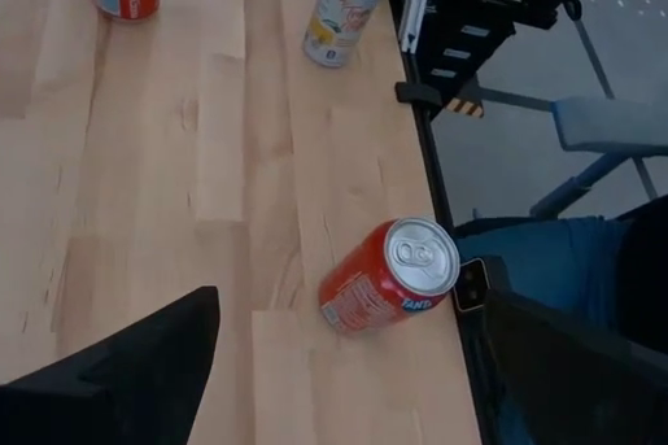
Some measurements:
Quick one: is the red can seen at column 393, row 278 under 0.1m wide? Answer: yes
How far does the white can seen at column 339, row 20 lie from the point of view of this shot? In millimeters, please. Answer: Close to 419mm.
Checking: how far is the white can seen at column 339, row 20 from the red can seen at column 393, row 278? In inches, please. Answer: Close to 11.5in.
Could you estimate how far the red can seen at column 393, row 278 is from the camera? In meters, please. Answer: Around 0.260m.
